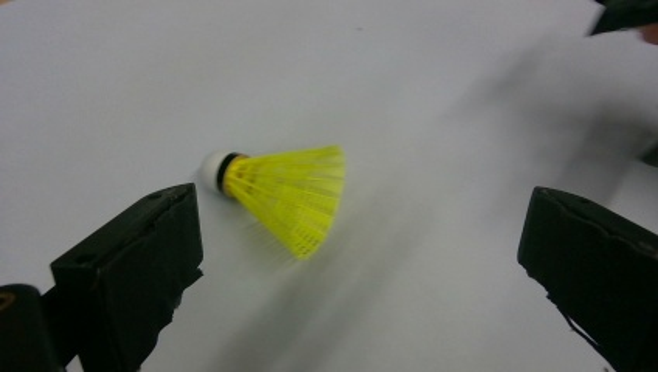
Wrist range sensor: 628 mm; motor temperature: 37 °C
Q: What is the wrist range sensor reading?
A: 628 mm
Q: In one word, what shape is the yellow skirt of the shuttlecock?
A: Cone
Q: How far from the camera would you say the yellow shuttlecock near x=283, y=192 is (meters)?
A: Looks like 0.178 m.
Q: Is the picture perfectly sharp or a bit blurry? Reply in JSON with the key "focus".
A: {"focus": "a bit blurry"}
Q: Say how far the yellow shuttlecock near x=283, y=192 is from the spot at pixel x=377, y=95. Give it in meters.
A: It comes to 0.127 m.
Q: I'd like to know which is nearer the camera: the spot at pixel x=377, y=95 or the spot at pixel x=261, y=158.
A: Should be the spot at pixel x=261, y=158.
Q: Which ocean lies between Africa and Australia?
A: The Indian Ocean lies between Africa and Australia.
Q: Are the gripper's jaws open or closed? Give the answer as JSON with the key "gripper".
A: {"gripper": "open"}
